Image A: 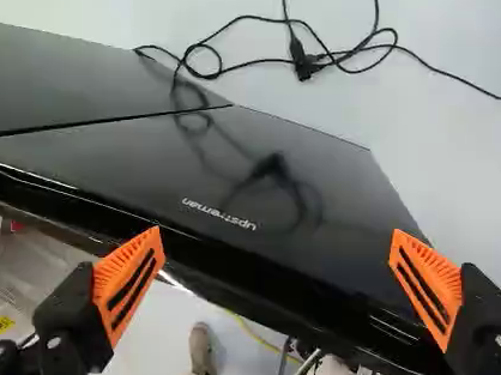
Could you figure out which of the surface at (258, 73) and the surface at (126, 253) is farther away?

That would be the surface at (258, 73).

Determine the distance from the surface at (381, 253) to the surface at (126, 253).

roughly 8.9 inches

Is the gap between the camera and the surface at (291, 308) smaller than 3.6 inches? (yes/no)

no

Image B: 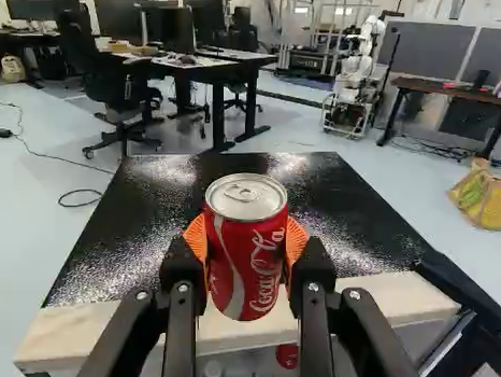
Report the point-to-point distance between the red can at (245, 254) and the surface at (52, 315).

Roughly 8.5 inches.

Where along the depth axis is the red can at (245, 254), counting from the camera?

Its depth is about 6.6 inches.

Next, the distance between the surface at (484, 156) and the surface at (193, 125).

About 118.3 inches, straight-line.

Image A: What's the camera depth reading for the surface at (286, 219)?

About 11.3 inches.

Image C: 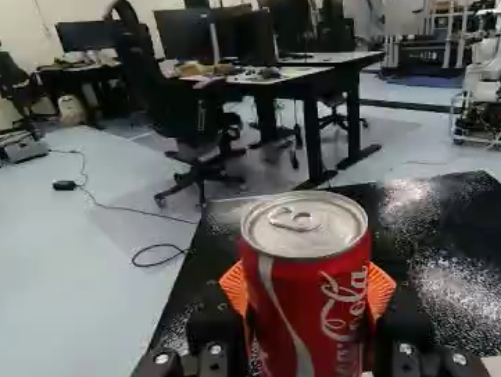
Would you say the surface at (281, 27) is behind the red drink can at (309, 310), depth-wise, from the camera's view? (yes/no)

yes

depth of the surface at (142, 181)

It's about 117.6 inches away.

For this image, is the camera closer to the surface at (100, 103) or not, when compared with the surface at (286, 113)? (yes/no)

no

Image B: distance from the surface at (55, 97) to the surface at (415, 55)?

That's roughly 183.7 inches.

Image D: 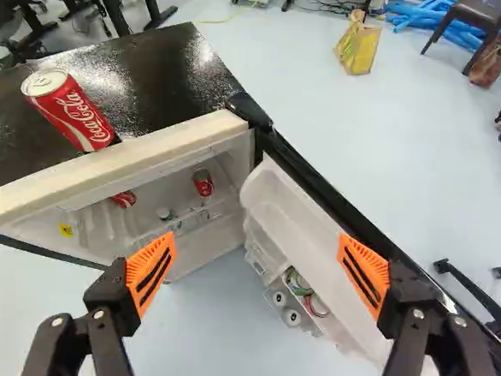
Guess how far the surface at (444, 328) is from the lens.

Roughly 3.7 inches.

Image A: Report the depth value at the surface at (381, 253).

Depth: 10.7 inches.

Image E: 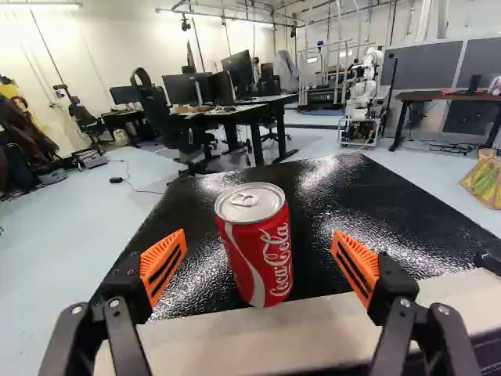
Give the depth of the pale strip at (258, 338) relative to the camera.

That's 6.0 inches.

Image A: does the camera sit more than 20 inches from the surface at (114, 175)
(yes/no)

no

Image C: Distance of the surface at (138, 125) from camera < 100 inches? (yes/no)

no

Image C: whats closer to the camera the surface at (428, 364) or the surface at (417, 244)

Looks like the surface at (428, 364).

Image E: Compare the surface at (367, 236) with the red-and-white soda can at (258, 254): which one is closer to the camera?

The red-and-white soda can at (258, 254).

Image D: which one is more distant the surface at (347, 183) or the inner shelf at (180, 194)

My answer is the surface at (347, 183).

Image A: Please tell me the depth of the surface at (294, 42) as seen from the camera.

It's 33.8 inches away.

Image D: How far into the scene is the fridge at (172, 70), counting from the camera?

Looks like 17.3 inches.

